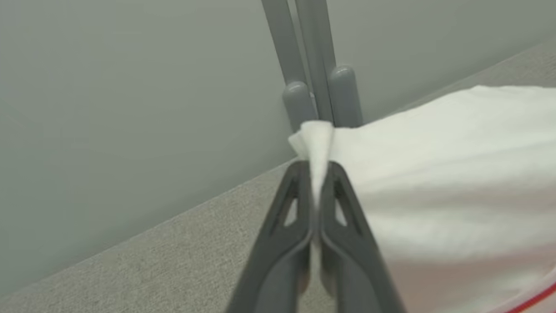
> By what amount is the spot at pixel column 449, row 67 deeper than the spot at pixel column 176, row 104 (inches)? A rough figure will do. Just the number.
4
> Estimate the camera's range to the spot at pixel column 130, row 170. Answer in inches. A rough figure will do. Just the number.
22
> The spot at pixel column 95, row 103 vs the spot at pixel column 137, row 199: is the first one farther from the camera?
No
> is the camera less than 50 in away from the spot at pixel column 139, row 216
Yes
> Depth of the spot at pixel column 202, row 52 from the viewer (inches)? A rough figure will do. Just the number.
20
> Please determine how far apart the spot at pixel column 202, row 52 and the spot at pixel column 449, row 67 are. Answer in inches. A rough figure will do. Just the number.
15
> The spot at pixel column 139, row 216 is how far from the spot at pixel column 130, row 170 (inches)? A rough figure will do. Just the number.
3
